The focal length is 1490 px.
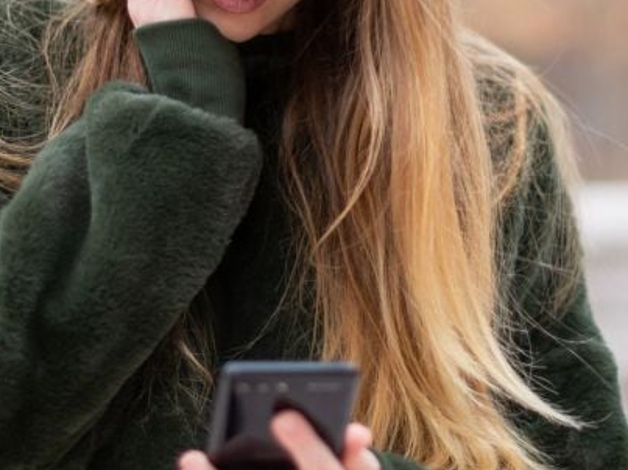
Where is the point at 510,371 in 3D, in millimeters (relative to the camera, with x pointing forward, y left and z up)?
(1728, -226, -156)

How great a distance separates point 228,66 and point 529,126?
49 cm

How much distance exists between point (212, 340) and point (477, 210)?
1.15 feet

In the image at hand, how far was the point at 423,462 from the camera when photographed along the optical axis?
174cm

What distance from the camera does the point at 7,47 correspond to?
5.68 ft

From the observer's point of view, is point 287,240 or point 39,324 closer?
point 39,324

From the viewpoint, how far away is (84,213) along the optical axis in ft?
4.90

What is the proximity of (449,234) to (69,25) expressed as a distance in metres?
0.51

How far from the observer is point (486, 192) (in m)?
1.78

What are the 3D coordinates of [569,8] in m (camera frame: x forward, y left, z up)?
(16.17, -2.80, 2.48)

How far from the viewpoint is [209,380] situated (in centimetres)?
166

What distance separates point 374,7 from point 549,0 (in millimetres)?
14951

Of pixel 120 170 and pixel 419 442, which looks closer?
pixel 120 170

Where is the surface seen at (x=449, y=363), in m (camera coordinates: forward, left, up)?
(1.70, -0.15, -0.14)

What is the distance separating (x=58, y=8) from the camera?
1797 mm

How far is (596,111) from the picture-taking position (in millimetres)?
21470

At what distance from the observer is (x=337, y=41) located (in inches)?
71.3

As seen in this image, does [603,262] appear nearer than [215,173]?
No

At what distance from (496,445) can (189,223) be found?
19.1 inches

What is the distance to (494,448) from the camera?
5.65 ft

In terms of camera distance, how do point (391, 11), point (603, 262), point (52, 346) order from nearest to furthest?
point (52, 346)
point (391, 11)
point (603, 262)

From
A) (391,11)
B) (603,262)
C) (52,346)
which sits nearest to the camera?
(52,346)

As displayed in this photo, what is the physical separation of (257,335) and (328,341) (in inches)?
3.2
